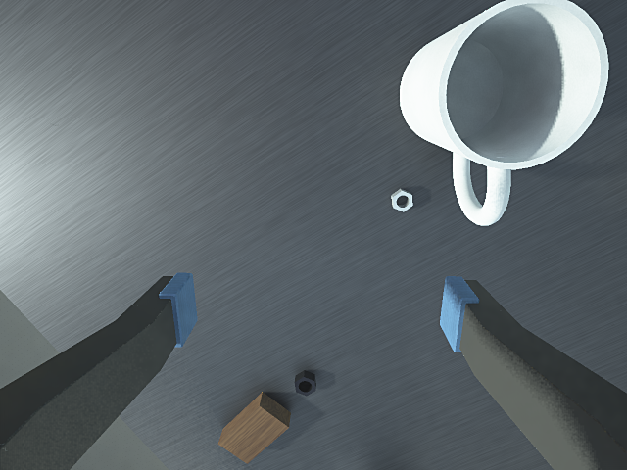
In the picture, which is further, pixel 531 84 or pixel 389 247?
pixel 389 247

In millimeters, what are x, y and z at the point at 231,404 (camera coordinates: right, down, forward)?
(-69, 143, 335)

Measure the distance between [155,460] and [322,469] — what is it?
43.63 inches

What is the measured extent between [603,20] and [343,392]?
307mm

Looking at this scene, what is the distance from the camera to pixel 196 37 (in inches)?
9.64

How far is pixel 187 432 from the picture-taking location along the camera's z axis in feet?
1.14

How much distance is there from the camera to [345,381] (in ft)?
1.06

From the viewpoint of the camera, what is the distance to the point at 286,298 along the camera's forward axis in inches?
11.82

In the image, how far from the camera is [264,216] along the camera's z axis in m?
0.28

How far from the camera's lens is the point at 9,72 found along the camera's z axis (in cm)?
25.6

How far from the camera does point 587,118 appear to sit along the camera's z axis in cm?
16.0

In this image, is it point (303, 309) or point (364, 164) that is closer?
point (364, 164)

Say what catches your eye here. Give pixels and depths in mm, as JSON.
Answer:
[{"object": "block", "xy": [255, 428], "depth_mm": 322}, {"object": "mug", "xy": [506, 92], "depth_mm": 238}, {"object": "nut", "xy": [406, 205], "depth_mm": 269}]

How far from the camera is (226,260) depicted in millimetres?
292

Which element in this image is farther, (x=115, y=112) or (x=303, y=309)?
(x=303, y=309)

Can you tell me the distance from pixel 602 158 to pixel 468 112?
0.09 meters

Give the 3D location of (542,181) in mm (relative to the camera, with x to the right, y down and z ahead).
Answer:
(152, -35, 264)

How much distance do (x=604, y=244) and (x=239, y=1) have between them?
289mm
